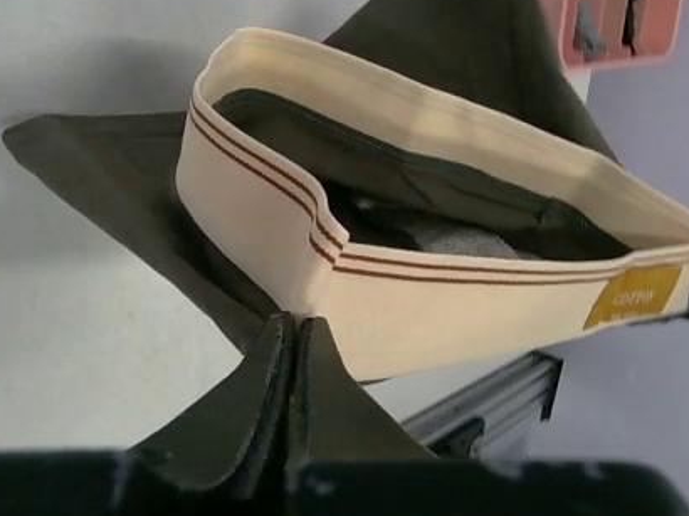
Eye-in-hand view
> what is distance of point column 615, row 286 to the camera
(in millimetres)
233 mm.
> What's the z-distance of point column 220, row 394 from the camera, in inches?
3.8 in.
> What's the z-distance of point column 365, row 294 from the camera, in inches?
6.3 in.
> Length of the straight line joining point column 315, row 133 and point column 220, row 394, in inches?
6.4 in.
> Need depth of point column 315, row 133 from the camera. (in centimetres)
24.5 cm.
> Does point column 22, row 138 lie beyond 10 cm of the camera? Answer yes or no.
Yes.
